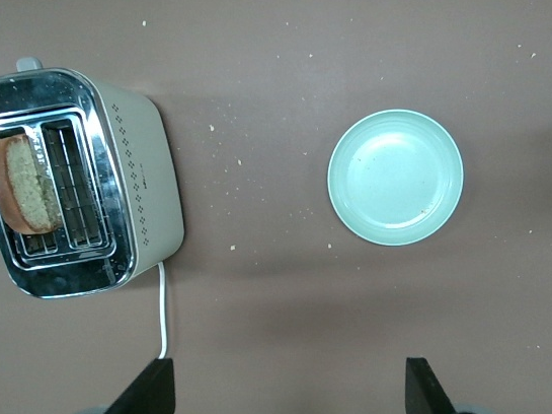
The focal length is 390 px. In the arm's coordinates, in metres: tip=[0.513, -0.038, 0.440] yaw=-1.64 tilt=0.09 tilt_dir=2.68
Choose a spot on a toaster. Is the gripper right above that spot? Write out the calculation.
Toaster: pixel (97, 139)
Where the gripper would land: (319, 208)
Offset right in the picture ≈ -0.228 m
Offset up in the picture ≈ 0.105 m
Picture right, in the arm's axes = (cos(yaw), sin(yaw)) = (cos(-1.64), sin(-1.64)) = (-0.069, -0.998)
Picture up, in the arm's axes = (-sin(yaw), cos(yaw)) = (0.998, -0.069)
Move = offset right × picture right + offset up × picture up = -0.228 × (-0.069, -0.998) + 0.105 × (0.998, -0.069) = (0.121, 0.220) m
Goal = tip + move = (0.513, -0.038) + (0.121, 0.220) = (0.634, 0.182) m
Distance to move = √(0.121² + 0.220²) = 0.251 m
Lined up (within 0.02 m)? 0.251 ≥ 0.02, so no
